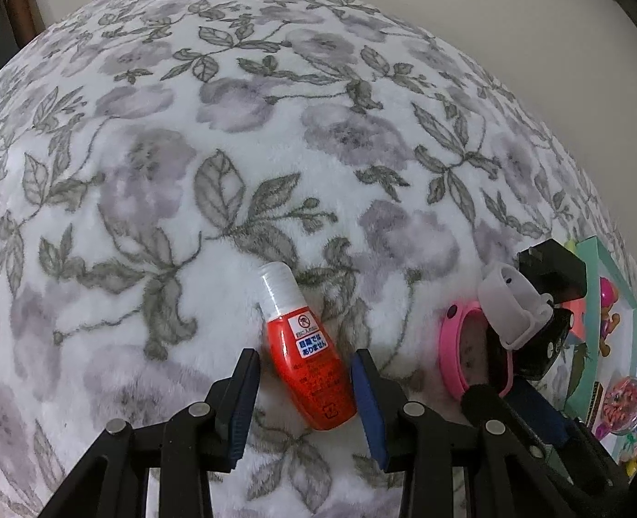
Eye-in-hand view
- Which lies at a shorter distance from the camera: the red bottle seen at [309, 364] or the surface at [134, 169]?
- The nearer one is the red bottle seen at [309, 364].
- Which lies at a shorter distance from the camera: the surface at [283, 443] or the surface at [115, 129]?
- The nearer one is the surface at [283, 443].
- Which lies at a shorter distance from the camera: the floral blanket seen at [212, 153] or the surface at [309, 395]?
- The nearer one is the surface at [309, 395].
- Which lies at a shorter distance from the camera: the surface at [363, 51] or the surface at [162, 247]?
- The nearer one is the surface at [162, 247].
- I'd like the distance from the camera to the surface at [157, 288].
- Roughly 0.120 metres from the viewpoint.
